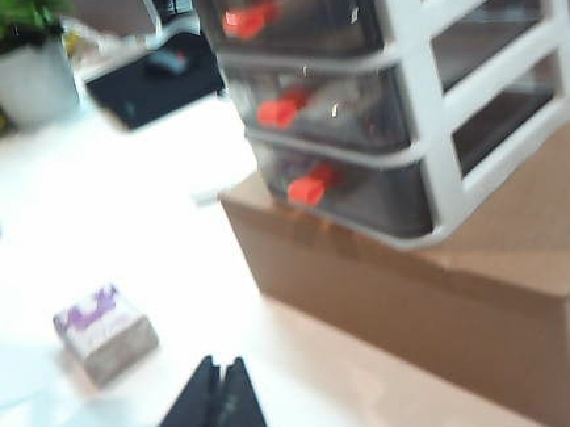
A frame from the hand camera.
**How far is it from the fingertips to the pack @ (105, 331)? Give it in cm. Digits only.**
35

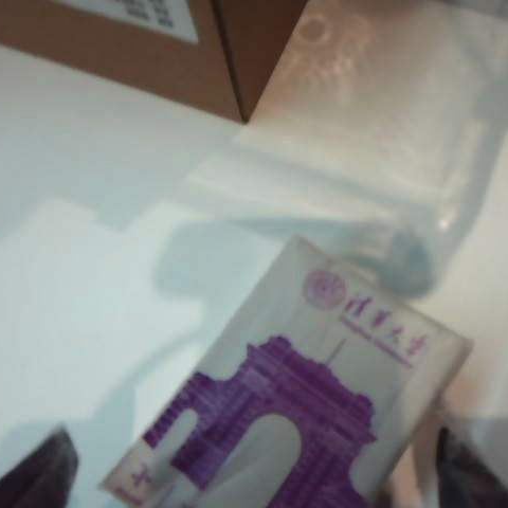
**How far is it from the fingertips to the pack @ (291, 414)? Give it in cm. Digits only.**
1

